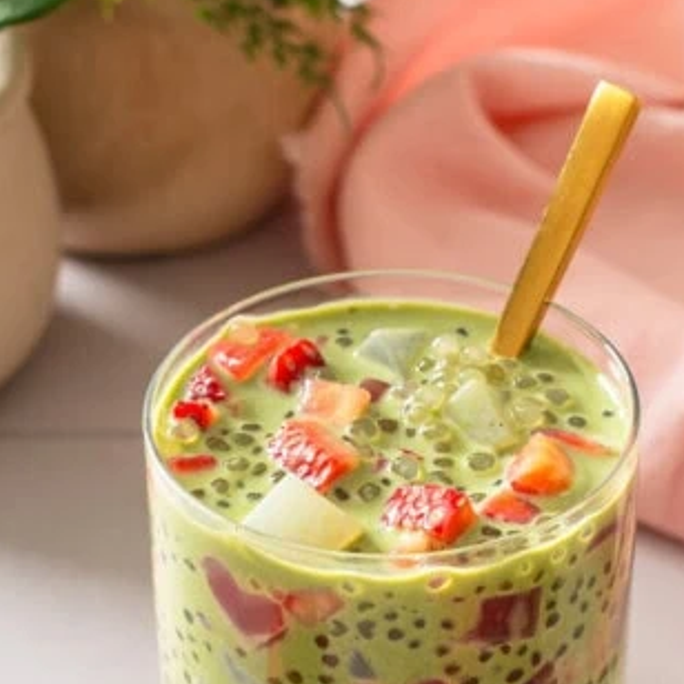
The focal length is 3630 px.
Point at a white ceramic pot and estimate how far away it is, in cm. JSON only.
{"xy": [158, 125], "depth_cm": 79.0}
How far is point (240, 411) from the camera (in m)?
0.62
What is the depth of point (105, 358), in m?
0.79
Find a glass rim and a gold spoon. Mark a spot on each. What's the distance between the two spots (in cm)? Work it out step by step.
Glass rim: at (389, 556), depth ≈ 58.0 cm
Gold spoon: at (567, 214), depth ≈ 61.0 cm
Gap across the image ≈ 6.5 cm
Depth gap = 61.0 - 58.0 = 3.0 cm
Distance = √(gap across the image² + depth gap²) = √(6.5² + 3.0²) = 7.2 cm
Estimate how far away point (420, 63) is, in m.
0.82
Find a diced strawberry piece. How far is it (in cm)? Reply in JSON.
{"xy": [312, 454], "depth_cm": 60.6}
